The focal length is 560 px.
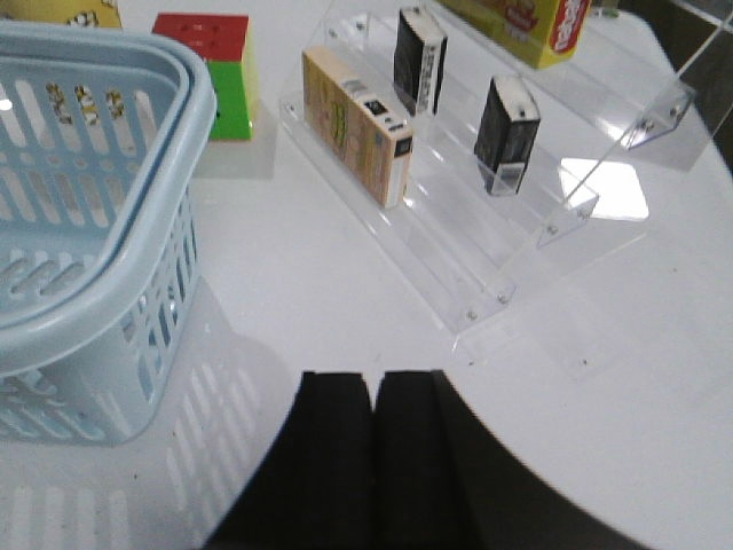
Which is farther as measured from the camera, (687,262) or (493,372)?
(687,262)

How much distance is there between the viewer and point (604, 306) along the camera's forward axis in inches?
18.43

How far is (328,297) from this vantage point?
1.500 feet

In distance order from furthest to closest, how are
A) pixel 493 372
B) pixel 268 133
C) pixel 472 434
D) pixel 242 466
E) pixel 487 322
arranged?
pixel 268 133, pixel 487 322, pixel 493 372, pixel 242 466, pixel 472 434

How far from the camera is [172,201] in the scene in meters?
0.27

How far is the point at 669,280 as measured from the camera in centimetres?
49.1

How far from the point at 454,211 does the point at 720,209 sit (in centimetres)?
26.5

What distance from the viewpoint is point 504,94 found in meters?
0.40

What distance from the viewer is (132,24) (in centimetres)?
70.5

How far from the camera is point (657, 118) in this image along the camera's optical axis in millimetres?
369

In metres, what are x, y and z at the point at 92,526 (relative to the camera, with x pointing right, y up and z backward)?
(-0.162, -0.158, -0.341)

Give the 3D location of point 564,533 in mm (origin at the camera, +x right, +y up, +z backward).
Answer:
(24, -32, -67)

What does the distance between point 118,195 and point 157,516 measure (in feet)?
0.75

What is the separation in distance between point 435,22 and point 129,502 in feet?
1.34

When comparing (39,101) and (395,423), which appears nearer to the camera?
(395,423)

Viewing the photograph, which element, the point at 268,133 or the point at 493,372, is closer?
the point at 493,372

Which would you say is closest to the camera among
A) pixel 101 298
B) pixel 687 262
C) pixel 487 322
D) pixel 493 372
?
pixel 101 298

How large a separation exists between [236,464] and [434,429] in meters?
0.31

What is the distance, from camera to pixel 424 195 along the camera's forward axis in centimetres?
53.9

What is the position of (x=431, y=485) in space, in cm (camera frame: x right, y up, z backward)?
(1.0, -3.2, -8.2)

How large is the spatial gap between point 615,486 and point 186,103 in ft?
1.17

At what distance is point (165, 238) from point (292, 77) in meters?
0.42

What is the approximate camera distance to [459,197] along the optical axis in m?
0.54
